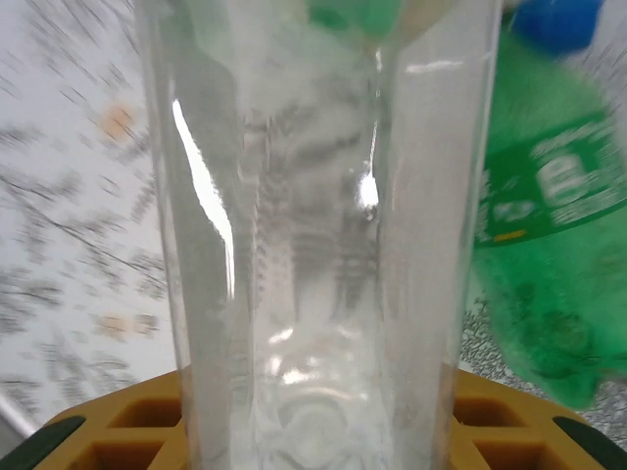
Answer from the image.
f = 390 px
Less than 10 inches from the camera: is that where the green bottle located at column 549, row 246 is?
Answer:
yes
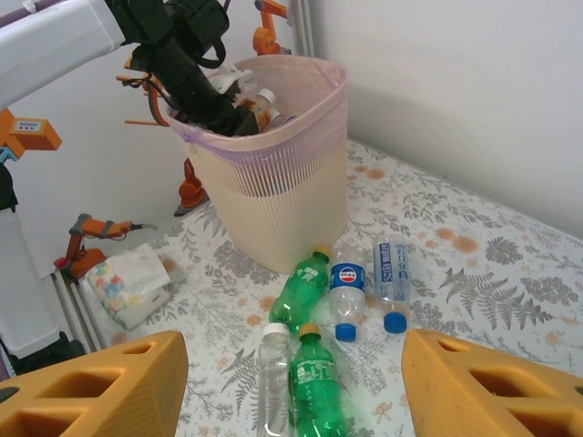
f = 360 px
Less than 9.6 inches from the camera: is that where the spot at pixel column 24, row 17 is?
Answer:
no
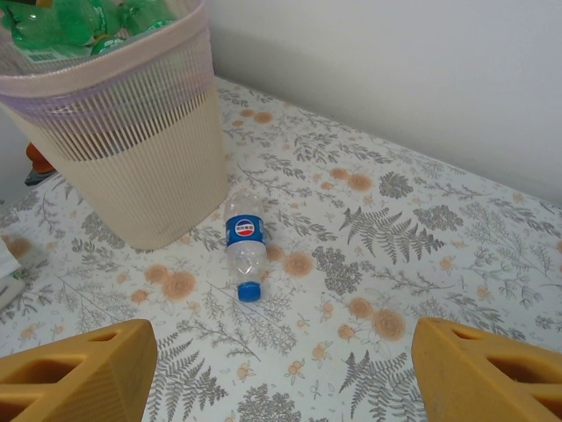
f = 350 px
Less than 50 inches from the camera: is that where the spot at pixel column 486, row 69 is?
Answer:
yes
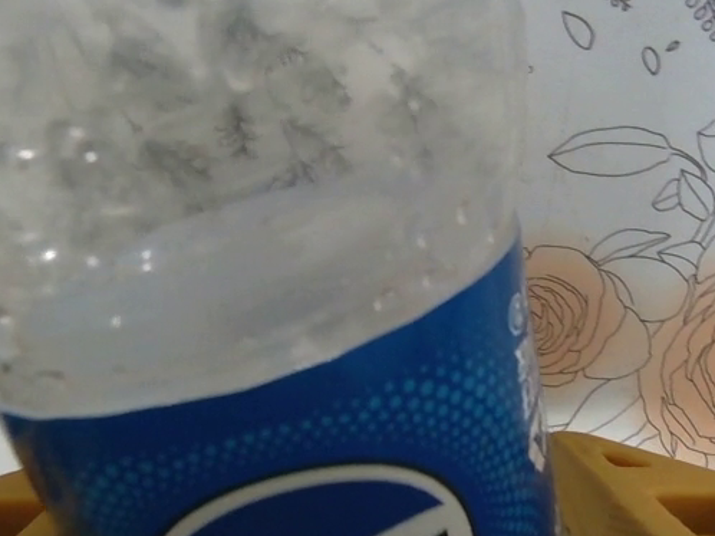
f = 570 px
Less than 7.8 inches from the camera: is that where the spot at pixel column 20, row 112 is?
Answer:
yes
